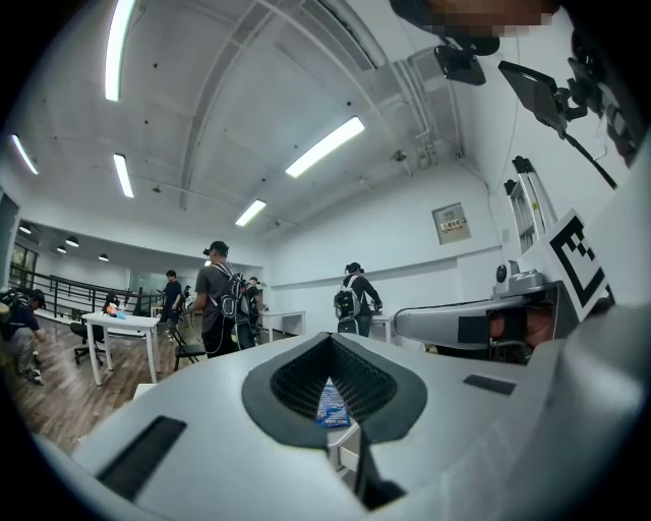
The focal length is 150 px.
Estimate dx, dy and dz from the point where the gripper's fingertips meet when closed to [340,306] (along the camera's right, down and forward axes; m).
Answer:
(0.147, 0.590, 1.822)

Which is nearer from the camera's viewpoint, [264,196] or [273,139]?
[273,139]

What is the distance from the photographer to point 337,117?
1.733 metres

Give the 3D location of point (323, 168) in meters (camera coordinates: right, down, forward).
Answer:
(-0.081, -1.657, 2.627)

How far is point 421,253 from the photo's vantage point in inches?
84.91

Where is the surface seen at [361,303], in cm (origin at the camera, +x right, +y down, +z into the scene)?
(43.0, 60.2, 191.6)

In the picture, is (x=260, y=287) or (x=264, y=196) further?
(x=260, y=287)

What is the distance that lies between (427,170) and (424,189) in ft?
1.278

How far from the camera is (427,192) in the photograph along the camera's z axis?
2.163 metres

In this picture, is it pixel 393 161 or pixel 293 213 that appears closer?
pixel 393 161

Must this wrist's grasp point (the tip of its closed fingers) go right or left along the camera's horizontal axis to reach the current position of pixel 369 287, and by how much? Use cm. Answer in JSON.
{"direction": "right", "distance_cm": 57.1}

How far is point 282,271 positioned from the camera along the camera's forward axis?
4.380 m

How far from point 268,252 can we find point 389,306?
13.664 feet

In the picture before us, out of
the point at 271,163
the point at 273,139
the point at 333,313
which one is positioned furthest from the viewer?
the point at 333,313

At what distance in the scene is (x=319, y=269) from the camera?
3.452m

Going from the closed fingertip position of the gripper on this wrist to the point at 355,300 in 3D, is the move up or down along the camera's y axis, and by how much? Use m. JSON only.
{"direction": "down", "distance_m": 0.492}

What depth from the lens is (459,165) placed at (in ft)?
5.974

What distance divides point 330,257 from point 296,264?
112.9 cm

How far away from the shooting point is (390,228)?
8.314ft

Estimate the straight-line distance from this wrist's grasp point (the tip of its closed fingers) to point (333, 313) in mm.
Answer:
3254

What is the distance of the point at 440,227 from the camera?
200.4cm

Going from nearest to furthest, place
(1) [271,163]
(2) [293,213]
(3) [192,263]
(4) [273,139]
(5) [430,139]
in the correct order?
(5) [430,139], (4) [273,139], (1) [271,163], (2) [293,213], (3) [192,263]

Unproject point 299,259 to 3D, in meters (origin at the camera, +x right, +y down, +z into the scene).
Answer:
(-0.746, 0.070, 3.939)

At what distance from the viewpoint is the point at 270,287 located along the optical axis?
4772 millimetres

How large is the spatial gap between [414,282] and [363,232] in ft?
4.186

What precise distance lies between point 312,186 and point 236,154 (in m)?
1.613

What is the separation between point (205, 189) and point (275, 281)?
3.121 meters
